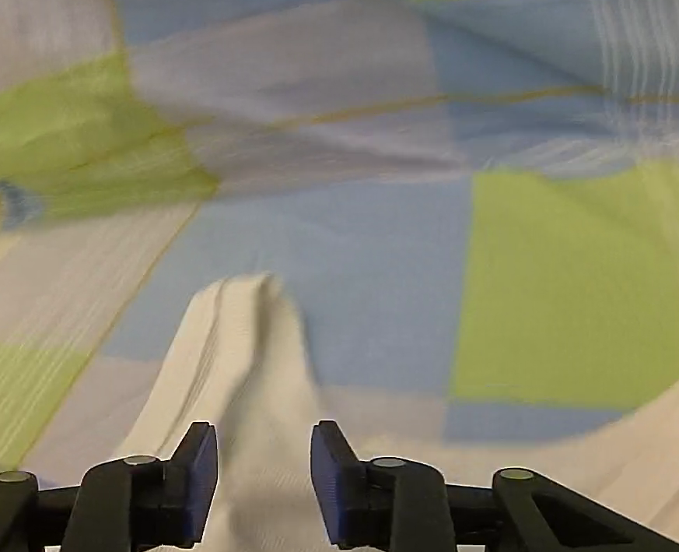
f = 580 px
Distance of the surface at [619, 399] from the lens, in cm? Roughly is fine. 18 cm from the camera.
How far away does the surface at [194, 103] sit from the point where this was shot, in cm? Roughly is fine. I'd estimate 32 cm.
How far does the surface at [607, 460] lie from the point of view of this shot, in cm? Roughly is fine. Depth: 16 cm.
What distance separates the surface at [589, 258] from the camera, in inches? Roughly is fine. 9 in, roughly.
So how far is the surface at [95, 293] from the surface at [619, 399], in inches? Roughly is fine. About 11 in apart.
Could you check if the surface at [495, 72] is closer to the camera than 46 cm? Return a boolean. True
